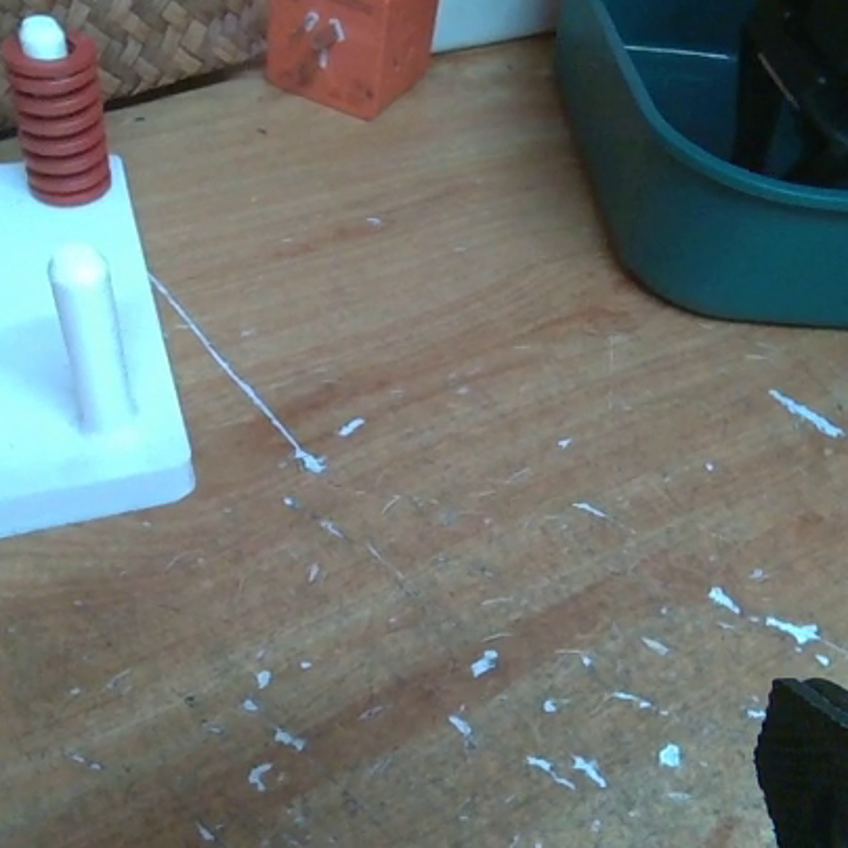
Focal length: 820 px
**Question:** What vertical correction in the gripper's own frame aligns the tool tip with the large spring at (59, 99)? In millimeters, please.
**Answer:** 55 millimeters up

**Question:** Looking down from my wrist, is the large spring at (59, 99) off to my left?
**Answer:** yes

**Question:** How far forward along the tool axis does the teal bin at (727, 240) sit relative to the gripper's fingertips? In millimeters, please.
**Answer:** 204 millimeters

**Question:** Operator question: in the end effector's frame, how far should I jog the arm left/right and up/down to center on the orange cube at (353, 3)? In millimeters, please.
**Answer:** 7 millimeters to the left / 88 millimeters up

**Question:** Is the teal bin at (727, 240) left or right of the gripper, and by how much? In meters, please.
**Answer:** 0.12 meters to the right

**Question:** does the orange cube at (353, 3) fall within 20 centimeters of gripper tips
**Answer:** no

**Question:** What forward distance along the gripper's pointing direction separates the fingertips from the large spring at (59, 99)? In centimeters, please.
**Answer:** 21 centimeters

